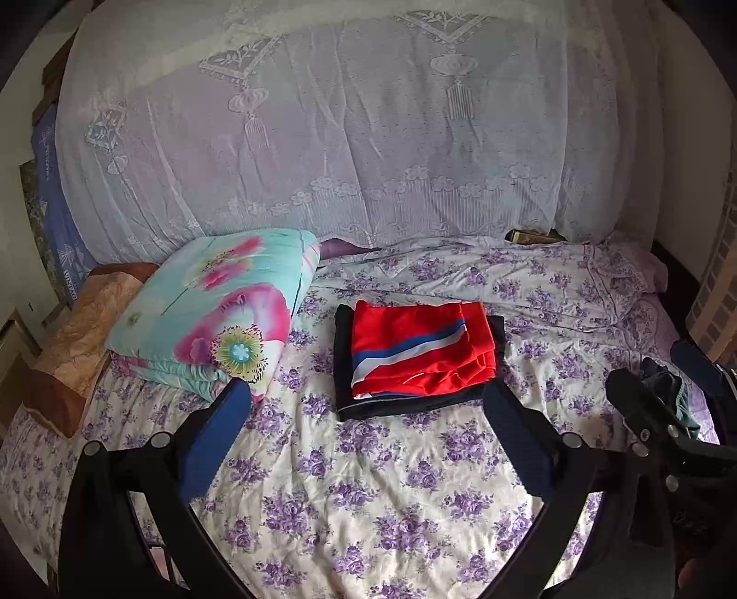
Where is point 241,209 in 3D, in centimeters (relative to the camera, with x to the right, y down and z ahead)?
(-31.4, -23.2, 63.8)

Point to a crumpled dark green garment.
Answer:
(668, 387)

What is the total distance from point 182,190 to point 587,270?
1.053 meters

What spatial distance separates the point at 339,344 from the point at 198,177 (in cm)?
53.9

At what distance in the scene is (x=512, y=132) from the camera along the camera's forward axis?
447mm

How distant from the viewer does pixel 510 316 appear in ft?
1.753

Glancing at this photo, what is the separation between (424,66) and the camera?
0.413 meters

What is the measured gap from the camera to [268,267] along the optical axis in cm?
53.9

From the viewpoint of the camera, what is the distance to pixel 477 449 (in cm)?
35.0

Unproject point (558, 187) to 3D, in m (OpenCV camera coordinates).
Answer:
(0.430, -0.255, 0.484)

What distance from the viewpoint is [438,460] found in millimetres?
348

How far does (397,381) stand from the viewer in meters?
0.399

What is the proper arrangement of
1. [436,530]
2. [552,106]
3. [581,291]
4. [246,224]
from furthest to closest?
1. [246,224]
2. [581,291]
3. [552,106]
4. [436,530]

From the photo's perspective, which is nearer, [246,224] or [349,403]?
[349,403]

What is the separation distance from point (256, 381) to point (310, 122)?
0.517 m

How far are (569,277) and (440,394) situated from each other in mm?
443

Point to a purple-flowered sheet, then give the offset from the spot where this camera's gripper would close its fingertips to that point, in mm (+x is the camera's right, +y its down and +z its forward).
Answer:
(369, 484), offset (5, 214, 198)

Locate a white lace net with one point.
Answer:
(323, 138)

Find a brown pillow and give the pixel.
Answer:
(78,341)

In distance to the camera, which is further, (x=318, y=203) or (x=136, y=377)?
(x=318, y=203)

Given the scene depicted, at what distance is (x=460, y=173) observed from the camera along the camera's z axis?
1.736 feet
